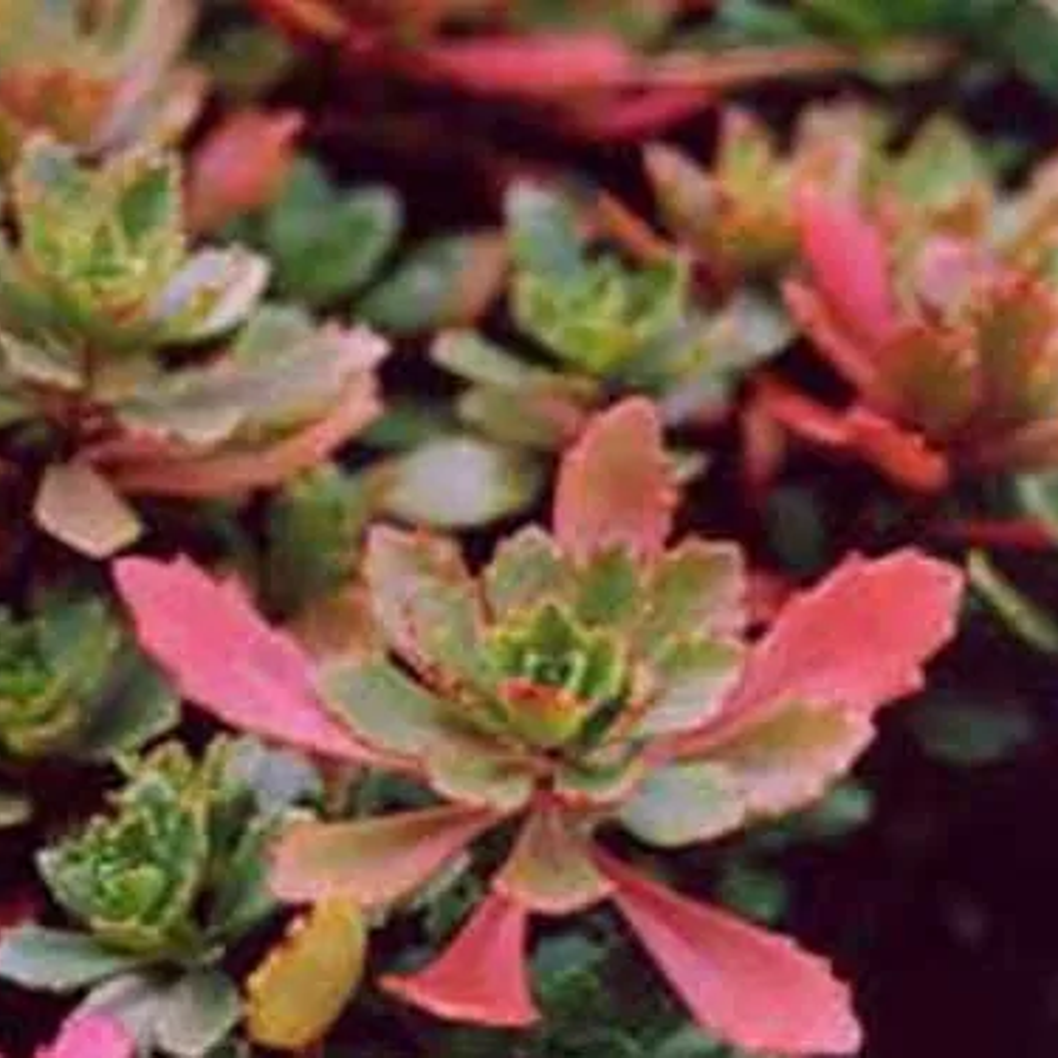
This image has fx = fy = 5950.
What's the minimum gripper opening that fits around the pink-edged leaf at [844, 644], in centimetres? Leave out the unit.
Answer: 1.3
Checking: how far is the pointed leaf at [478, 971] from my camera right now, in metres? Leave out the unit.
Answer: 0.542
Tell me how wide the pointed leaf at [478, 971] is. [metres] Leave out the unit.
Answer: 0.012
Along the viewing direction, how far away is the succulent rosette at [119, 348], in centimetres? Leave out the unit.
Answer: 58.2
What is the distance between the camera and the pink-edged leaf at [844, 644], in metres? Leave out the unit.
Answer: 0.559
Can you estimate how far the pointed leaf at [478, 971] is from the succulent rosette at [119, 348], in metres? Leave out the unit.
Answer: 0.079
